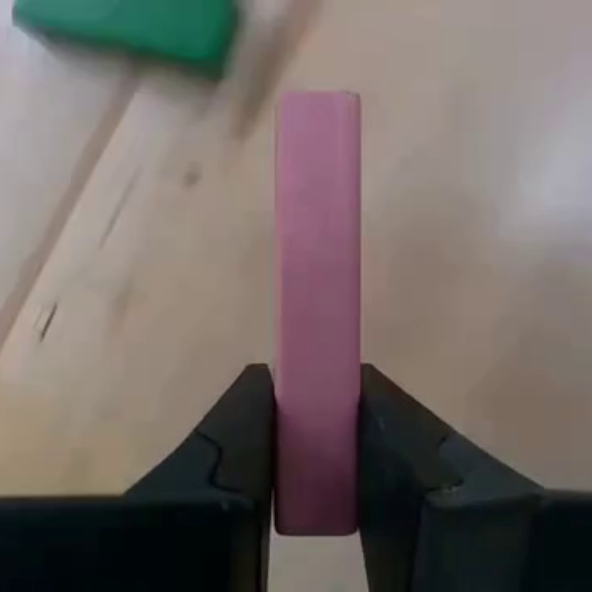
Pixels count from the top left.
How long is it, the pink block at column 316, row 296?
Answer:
Roughly 69 millimeters.
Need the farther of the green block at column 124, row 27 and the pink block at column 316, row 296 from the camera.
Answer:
The green block.
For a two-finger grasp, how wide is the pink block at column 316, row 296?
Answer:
Roughly 12 millimeters.
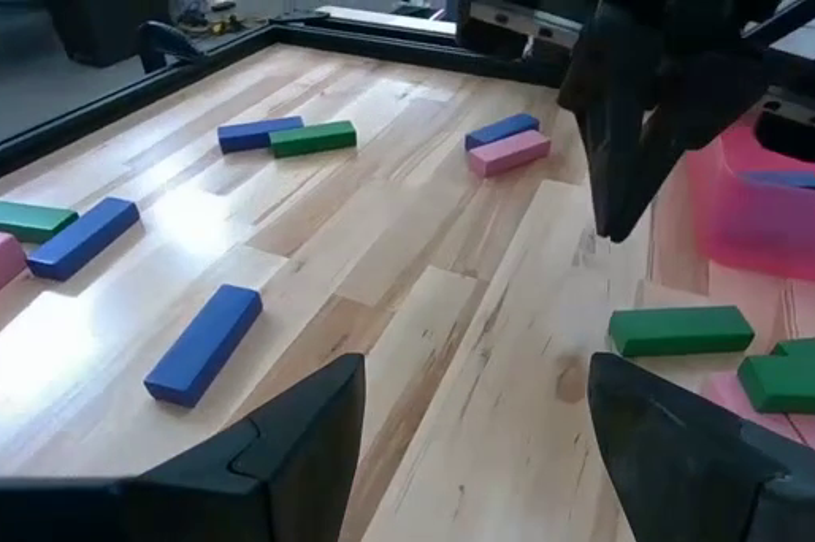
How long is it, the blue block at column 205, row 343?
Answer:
Roughly 76 millimeters.
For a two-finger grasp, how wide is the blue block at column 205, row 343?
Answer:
Roughly 28 millimeters.
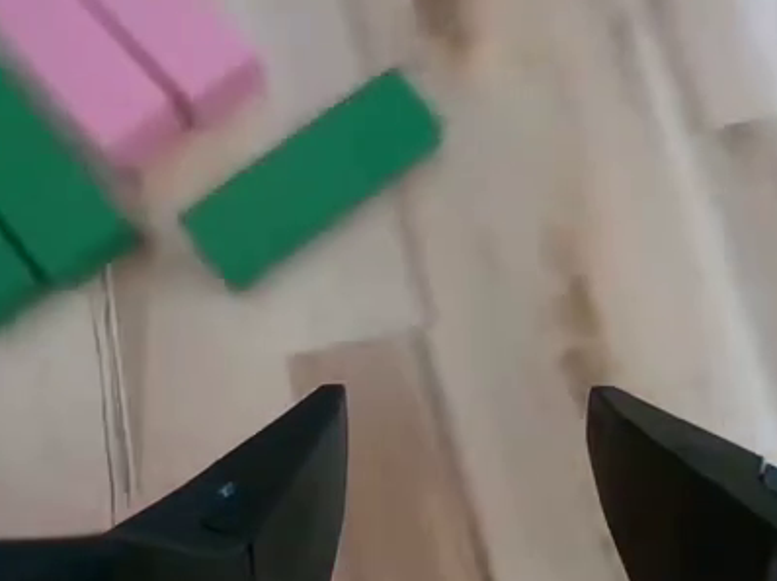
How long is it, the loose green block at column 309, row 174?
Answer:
Roughly 73 millimeters.
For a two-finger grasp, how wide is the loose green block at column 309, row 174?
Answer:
Roughly 27 millimeters.
